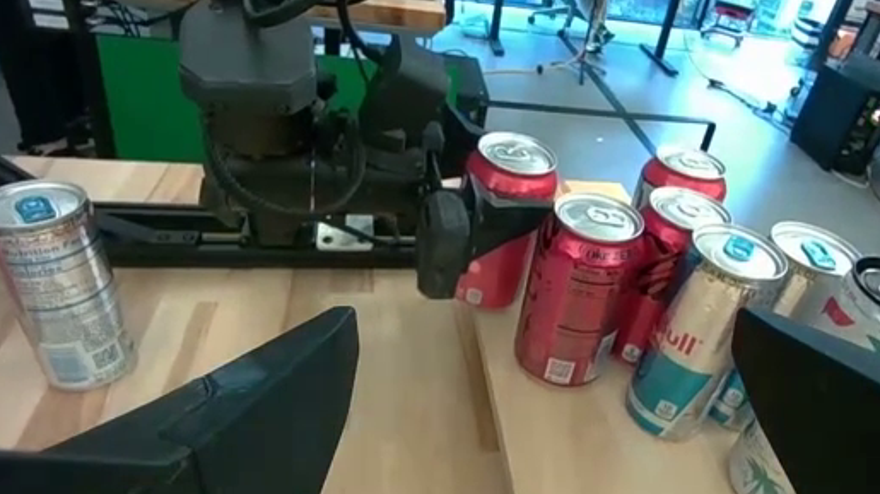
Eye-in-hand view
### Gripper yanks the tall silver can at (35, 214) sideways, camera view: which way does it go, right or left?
right

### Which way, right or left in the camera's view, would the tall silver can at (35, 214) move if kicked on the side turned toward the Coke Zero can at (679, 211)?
left

